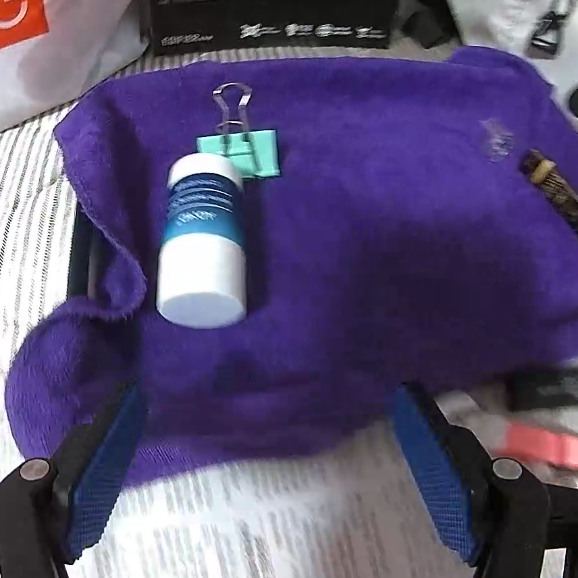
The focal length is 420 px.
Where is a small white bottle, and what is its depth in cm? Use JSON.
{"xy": [203, 258], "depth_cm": 16.4}
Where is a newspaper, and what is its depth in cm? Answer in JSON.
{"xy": [304, 572], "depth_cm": 13.6}
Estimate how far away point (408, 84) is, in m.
0.256
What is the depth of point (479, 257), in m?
0.209
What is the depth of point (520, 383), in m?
0.167
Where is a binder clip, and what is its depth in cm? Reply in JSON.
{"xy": [252, 151], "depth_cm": 22.0}
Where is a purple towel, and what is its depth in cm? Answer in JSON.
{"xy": [402, 252], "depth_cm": 20.8}
